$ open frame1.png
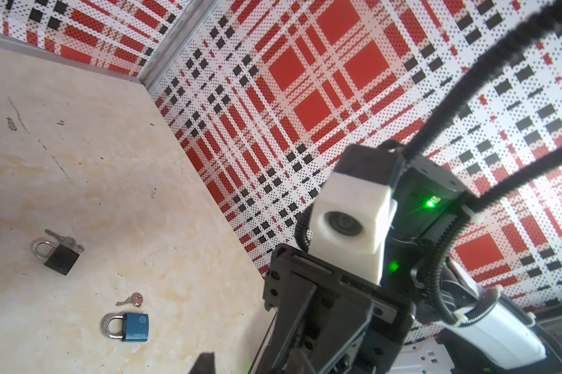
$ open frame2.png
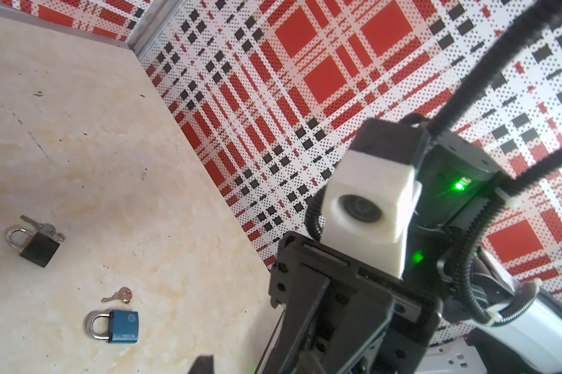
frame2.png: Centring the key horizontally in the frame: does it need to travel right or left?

Right.

